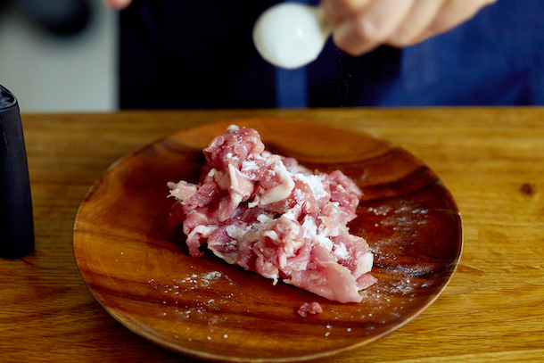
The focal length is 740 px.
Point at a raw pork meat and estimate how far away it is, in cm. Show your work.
Pixel: (274, 218)
Endpoints: (168, 184), (375, 280)
Apparent size = sqrt((375 - 168)**2 + (280 - 184)**2) = 228 px
Real size ~ 13.0 cm
Distance from the camera = focal length * real size / apparent size = 740 * 13.0 / 228 = 42.2 cm
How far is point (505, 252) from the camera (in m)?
0.457
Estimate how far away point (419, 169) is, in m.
0.484
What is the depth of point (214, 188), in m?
0.435
